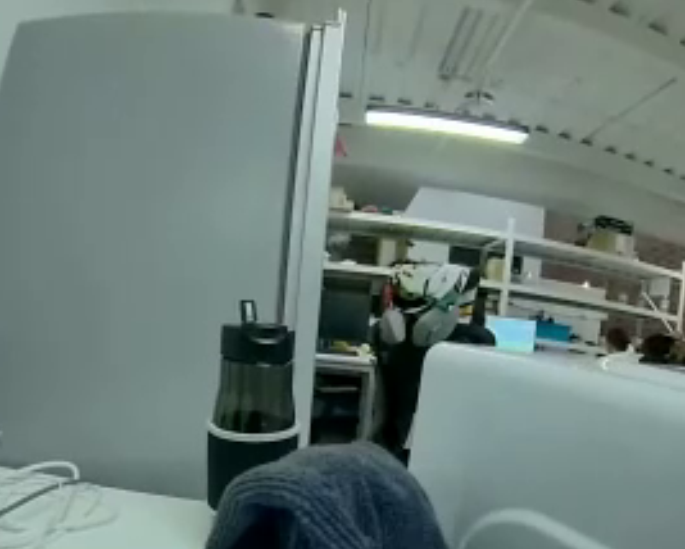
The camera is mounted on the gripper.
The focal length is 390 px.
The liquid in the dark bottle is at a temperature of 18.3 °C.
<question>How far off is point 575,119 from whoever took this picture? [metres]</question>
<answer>About 3.104 m.</answer>
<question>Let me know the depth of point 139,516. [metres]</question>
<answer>About 0.382 m.</answer>
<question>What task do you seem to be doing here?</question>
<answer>Possibly handling a dark knitted fabric item</answer>
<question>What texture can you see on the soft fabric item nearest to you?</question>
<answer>It has a ribbed, knitted texture.</answer>
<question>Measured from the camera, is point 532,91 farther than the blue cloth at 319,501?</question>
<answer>Yes.</answer>
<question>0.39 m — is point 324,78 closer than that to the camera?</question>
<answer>No.</answer>
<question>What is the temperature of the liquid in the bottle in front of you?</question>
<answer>18.3 °C</answer>
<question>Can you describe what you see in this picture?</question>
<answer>A dark bottle and a bluish-grey knitted item are in the foreground by a grey panel and white cables, with cluttered shelves and a lit ceiling light behind them.</answer>
